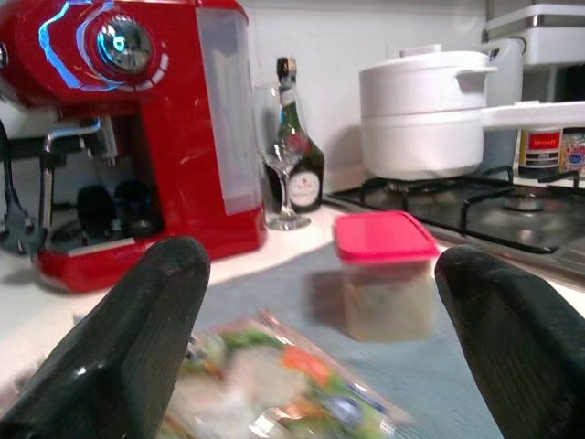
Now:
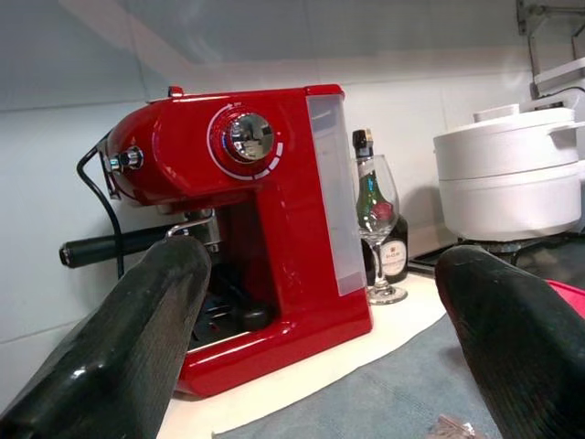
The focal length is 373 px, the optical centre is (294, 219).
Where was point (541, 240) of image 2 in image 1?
[441, 181]
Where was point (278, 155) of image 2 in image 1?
[162, 68]
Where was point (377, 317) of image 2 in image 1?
[270, 239]
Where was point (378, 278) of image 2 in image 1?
[284, 206]
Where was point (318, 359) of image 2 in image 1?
hidden
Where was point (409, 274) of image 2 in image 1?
[321, 207]
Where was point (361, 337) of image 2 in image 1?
[247, 253]
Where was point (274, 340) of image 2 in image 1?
hidden
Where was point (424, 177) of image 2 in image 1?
[359, 116]
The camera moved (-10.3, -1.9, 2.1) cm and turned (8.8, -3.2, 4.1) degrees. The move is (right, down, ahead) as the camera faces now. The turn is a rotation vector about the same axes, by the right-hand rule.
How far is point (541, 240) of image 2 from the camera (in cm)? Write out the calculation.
Match in image 1: (441, 181)
Lens distortion: small
Corrected for the turn = (441, 181) rotated by (-8.8, 3.2, -4.1) degrees = (464, 227)
Parallax in x = 464 - 541 = -77 px
Pixels from centre = 464 - 294 = 170 px
Depth = (focal length * move right - pixels from centre * move ahead) / parallax = (373 * (-10.3) - 170 * 2.1) / (-77) = (-3841.9 - 357) / (-77) = -4198.9 / (-77) = 54.5 cm
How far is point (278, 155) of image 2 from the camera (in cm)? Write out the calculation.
Match in image 1: (162, 68)
Lens distortion: small
Corrected for the turn = (162, 68) rotated by (-8.8, 3.2, -4.1) degrees = (183, 142)
Parallax in x = 183 - 278 = -95 px
Pixels from centre = 183 - 294 = -111 px
Depth = (focal length * move right - pixels from centre * move ahead) / parallax = (373 * (-10.3) - (-111) * 2.1) / (-95) = (-3841.9 - (-233.1)) / (-95) = -3608.8 / (-95) = 38.0 cm
